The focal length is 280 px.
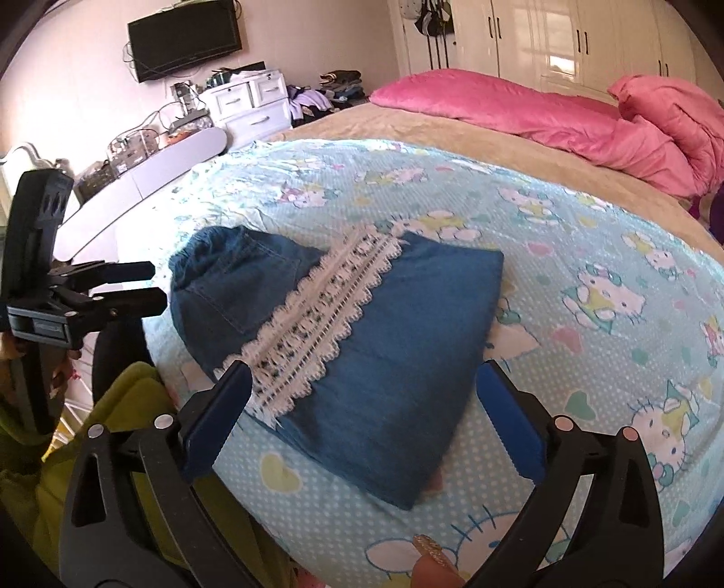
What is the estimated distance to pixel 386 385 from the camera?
0.592 ft

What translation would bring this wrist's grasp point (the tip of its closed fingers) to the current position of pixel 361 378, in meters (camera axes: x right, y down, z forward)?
(-0.001, 0.025, 0.057)

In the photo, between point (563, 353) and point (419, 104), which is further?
point (419, 104)

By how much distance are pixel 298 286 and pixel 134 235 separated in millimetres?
572

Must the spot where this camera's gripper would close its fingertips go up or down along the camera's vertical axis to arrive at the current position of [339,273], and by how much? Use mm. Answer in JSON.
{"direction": "up", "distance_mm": 51}

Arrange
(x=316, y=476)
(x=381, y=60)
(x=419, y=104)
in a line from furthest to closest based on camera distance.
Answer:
1. (x=381, y=60)
2. (x=419, y=104)
3. (x=316, y=476)

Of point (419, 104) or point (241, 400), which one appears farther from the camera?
point (419, 104)

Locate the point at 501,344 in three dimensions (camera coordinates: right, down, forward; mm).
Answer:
(109, 43, 196)

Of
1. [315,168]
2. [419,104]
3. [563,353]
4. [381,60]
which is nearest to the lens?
[563,353]

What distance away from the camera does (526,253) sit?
274 millimetres

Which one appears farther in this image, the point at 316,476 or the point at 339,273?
the point at 339,273

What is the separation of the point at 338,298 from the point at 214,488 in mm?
192

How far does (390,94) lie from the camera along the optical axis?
1.078m

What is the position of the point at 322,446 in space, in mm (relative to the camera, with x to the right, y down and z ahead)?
(-23, 95, 148)

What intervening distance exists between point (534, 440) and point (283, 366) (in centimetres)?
17.4

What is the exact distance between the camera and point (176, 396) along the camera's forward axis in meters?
0.221

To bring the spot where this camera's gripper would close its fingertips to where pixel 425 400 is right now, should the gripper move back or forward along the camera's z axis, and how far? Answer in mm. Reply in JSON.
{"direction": "forward", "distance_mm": 40}

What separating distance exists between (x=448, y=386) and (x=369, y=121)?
0.971 metres

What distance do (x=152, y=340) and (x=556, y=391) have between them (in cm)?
41.8

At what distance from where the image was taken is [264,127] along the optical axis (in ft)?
4.923

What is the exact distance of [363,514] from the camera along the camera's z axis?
0.411 feet

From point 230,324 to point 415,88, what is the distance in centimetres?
122.8

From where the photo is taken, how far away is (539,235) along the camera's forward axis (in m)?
0.294

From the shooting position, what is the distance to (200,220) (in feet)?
1.507

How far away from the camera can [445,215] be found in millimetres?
347

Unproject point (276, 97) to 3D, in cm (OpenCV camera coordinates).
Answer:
(-55.9, -125.5, 145.5)

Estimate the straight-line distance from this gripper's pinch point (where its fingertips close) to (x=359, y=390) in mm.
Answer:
59
